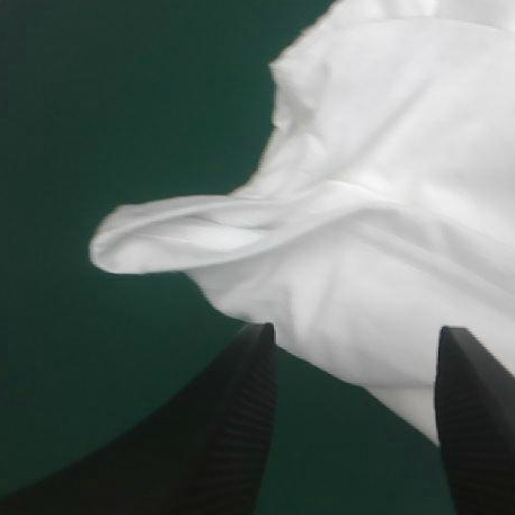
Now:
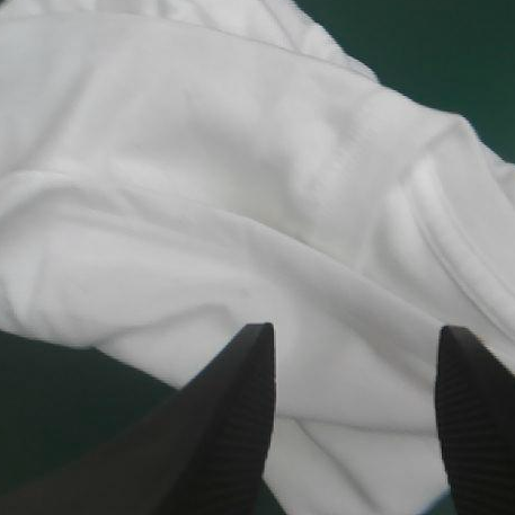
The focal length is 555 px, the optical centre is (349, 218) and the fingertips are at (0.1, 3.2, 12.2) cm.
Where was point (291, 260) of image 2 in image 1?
out of view
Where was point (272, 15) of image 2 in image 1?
out of view
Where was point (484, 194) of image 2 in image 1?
out of view
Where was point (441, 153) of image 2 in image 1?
out of view
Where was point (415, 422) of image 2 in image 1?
out of view
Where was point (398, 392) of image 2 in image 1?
out of view
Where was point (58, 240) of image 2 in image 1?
[350, 261]
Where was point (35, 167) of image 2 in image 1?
[345, 178]
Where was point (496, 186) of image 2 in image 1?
out of view
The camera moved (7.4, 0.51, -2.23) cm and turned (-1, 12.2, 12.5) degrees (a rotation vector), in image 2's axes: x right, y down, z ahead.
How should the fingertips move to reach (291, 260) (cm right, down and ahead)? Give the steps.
Same point in image 1: out of view, so can't triangulate
Estimated depth ~ 19.1 cm
Right of the camera = (x - centre x) * depth / focal length = (291 - 349) * 19.1 / 555 = -2.0 cm
Down from the camera = (y - centre y) * depth / focal length = (260 - 218) * 19.1 / 555 = 1.4 cm
Offset = (right, down, depth) - fingertips = (-2.0, 1.4, 19.1) - (0.1, 3.2, 12.2) = (-2.1, -1.8, 6.9) cm
Between the fingers? no
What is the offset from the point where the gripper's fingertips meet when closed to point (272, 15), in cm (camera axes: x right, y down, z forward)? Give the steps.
Same point in image 1: out of view, so can't triangulate
Estimated depth ~ 22.8 cm
Right of the camera = (x - centre x) * depth / focal length = (272 - 349) * 22.8 / 555 = -3.2 cm
Down from the camera = (y - centre y) * depth / focal length = (15 - 218) * 22.8 / 555 = -8.3 cm
Offset = (right, down, depth) - fingertips = (-3.2, -8.3, 22.8) - (0.1, 3.2, 12.2) = (-3.3, -11.5, 10.6) cm
Between the fingers? no
